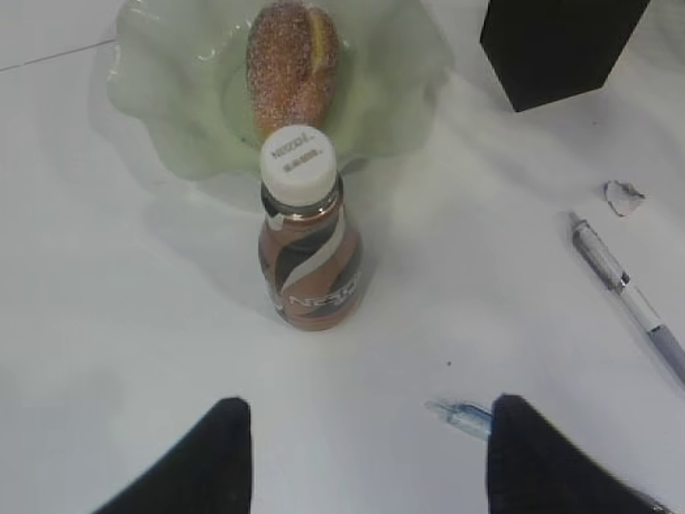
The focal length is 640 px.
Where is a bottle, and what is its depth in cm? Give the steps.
Position in the image: (309, 241)
Endpoints: (262, 227), (354, 227)
Apparent span = 354 - 262 = 92 px
Physical span: about 4.7 cm
Depth = focal length * physical span / apparent span = 640 * 4.7 / 92 = 32.7 cm
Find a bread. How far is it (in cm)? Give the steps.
Position in the image: (292, 43)
Endpoints: (247, 68), (335, 68)
Apparent span = 335 - 247 = 88 px
Physical span: about 5.7 cm
Depth = focal length * physical span / apparent span = 640 * 5.7 / 88 = 41.5 cm
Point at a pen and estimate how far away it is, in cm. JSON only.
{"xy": [587, 243], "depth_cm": 42.4}
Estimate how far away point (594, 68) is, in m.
0.451
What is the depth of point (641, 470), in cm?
37.7
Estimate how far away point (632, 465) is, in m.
0.379
